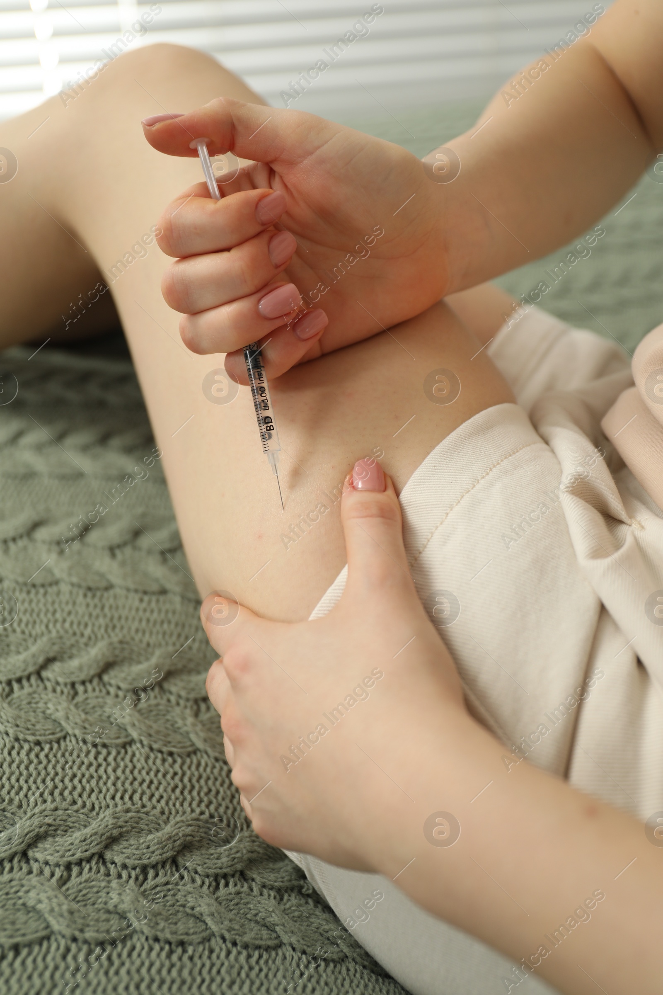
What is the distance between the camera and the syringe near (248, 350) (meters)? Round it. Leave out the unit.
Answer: 0.33
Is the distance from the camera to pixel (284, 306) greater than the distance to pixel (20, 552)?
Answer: No.
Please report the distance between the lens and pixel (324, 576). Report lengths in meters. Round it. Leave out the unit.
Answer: 0.31
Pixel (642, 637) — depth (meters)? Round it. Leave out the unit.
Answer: 0.28
